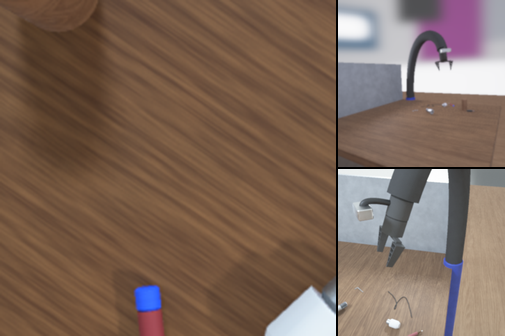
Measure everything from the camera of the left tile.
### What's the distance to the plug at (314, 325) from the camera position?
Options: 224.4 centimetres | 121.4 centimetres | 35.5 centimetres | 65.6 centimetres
35.5 centimetres

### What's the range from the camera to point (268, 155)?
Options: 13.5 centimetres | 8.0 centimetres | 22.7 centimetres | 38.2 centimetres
38.2 centimetres

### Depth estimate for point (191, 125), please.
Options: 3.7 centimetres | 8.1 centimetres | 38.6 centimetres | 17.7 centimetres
38.6 centimetres

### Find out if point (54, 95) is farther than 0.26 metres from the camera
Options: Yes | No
Yes

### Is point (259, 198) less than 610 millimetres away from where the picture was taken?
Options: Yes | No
Yes

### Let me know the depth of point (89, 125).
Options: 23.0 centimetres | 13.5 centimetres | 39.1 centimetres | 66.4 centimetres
39.1 centimetres

